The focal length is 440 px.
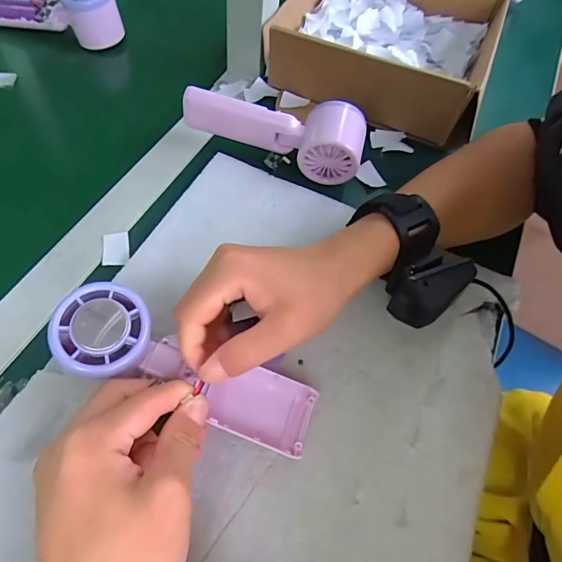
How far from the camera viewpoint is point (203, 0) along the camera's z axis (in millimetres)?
619

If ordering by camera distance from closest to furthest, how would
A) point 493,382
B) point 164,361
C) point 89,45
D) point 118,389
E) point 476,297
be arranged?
1. point 118,389
2. point 164,361
3. point 493,382
4. point 476,297
5. point 89,45

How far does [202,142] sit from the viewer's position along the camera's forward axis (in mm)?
403

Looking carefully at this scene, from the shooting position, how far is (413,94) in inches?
15.76

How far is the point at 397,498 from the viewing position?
0.28 meters

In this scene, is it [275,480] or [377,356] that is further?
[377,356]

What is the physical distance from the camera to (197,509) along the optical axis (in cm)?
26.2

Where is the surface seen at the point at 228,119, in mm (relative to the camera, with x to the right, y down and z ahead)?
(-47, -146, 379)

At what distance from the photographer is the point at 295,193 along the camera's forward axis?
378 millimetres

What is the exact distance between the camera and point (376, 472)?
11.10 inches

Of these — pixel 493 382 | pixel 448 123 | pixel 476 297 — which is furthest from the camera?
pixel 448 123

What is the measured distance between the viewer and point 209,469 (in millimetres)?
274

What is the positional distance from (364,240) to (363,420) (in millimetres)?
118

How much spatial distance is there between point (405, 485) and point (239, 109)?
308 millimetres

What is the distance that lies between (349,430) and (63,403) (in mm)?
183

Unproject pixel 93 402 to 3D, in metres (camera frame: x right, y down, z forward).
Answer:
(-0.096, 0.061, 0.224)

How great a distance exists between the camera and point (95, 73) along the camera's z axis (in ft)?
1.67

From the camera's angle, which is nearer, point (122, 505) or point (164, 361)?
point (122, 505)

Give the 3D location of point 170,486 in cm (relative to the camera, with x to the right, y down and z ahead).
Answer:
(-4.9, 8.9, 19.6)

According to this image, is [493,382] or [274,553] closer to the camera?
[274,553]

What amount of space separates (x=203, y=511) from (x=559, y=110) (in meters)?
0.36

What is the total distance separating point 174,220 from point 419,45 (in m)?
0.37
